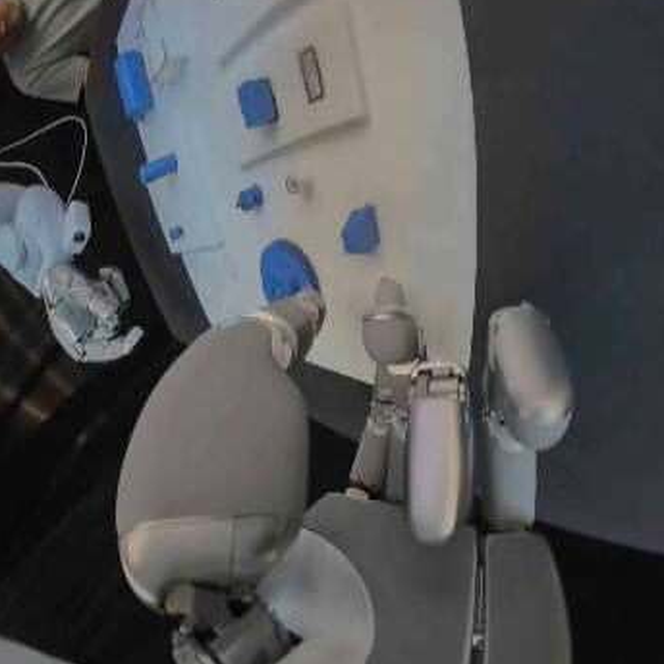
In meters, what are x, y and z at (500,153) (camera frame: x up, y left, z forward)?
(0.066, -0.076, 0.094)

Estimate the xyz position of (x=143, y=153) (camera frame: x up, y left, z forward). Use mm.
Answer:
(207, 269, 287)

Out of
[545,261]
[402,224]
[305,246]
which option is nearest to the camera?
[545,261]

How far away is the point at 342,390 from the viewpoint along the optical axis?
268 mm

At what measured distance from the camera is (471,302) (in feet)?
0.46

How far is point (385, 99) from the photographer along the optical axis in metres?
0.11

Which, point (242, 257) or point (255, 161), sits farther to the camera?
point (242, 257)

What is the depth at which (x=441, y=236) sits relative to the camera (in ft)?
0.43

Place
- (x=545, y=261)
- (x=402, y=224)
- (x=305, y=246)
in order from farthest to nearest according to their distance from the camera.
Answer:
(x=305, y=246) → (x=402, y=224) → (x=545, y=261)

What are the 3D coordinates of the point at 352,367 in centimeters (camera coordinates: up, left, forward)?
(-2.6, -1.8, 23.5)

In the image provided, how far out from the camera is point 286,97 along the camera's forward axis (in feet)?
0.43

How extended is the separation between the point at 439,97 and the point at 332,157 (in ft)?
0.23

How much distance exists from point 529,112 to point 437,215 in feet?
0.21

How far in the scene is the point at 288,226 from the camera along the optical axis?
196 millimetres

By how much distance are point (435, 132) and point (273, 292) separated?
0.528ft

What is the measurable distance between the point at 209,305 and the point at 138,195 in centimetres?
23.5

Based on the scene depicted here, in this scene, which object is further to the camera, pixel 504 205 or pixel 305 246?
pixel 305 246

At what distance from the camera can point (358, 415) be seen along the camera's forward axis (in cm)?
27.3

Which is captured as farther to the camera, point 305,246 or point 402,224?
point 305,246

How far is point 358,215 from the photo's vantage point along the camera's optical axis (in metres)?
0.14

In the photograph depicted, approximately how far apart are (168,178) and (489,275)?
0.34 meters

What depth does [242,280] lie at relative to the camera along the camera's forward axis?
0.27 m

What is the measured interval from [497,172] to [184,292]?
468 millimetres
